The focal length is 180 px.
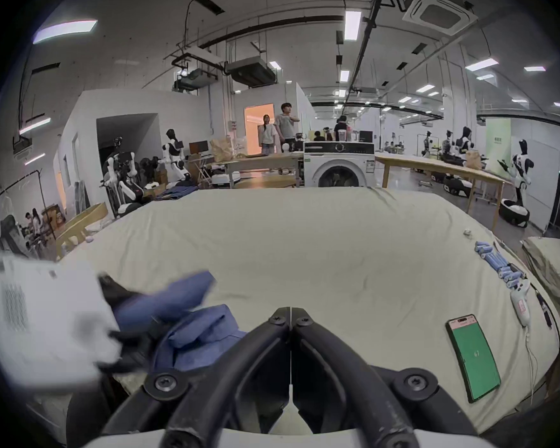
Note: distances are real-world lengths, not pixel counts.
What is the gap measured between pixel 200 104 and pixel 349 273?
701.8cm

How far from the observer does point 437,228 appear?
477 mm

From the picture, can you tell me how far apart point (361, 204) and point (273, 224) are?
39.4 cm

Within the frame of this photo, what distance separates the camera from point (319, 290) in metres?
0.322

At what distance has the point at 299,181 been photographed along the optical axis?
5.842ft

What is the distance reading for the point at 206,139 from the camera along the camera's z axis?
561.1 centimetres

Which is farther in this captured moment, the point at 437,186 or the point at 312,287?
the point at 437,186

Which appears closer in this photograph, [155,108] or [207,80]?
[155,108]

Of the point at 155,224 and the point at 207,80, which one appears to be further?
the point at 207,80

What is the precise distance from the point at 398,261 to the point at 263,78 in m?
6.434

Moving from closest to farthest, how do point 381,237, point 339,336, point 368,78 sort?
point 339,336, point 381,237, point 368,78

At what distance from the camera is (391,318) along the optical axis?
23.5cm

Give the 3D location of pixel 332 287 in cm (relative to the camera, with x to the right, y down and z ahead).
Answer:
(10.0, 12.3, 32.5)

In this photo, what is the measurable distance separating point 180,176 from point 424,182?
5764mm

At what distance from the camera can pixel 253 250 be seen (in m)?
0.473

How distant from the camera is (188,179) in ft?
11.860

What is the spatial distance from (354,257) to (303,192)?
2.083 ft

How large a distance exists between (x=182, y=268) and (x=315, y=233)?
0.383 meters

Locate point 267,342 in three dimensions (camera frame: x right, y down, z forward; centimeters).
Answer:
(-0.7, 6.0, 8.0)

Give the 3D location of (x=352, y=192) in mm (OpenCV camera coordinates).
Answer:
(385, -172, 901)

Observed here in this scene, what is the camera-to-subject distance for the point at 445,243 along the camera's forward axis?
0.393 meters

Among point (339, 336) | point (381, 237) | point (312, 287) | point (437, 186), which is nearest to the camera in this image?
point (339, 336)

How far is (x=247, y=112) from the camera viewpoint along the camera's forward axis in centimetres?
584.7
